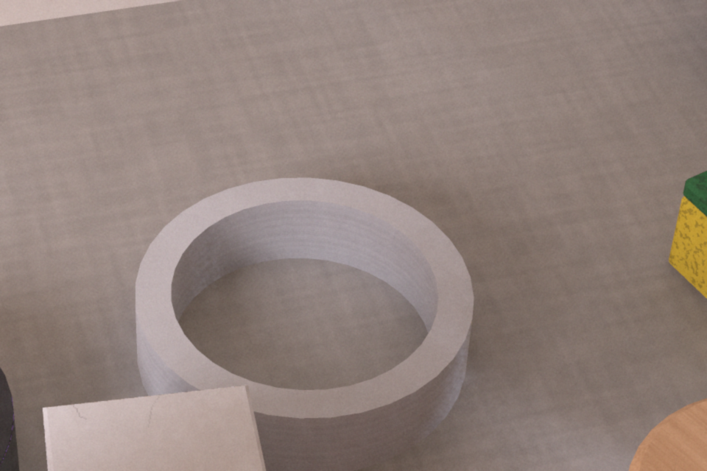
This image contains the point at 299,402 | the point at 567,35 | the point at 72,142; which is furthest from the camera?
the point at 567,35

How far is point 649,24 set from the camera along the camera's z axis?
72.0 centimetres

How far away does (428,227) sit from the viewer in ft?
1.982

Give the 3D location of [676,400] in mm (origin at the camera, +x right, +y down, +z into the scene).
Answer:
(93, 48, 591)

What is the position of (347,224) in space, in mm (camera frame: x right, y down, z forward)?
(-2, -3, 614)

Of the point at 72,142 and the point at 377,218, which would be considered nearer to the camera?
the point at 377,218

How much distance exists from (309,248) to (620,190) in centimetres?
10.5

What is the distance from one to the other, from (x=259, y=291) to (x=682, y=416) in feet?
0.749

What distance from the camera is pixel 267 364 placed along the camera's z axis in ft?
1.948

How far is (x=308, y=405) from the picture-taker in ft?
1.807

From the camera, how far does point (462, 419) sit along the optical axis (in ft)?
1.909

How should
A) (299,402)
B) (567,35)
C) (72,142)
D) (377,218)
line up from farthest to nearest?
(567,35)
(72,142)
(377,218)
(299,402)

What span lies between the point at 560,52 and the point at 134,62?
0.146 meters

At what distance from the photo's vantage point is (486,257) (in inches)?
24.83

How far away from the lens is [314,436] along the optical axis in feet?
1.814

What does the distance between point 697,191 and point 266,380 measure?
0.139 metres

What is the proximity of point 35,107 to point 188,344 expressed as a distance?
0.142 m

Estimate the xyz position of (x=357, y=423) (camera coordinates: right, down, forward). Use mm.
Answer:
(1, 51, 553)

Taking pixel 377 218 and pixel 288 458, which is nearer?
pixel 288 458

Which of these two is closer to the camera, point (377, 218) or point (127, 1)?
point (377, 218)

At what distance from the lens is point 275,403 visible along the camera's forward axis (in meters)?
0.551

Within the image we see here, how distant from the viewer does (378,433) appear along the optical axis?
559 millimetres

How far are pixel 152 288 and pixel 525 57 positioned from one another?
0.185 metres
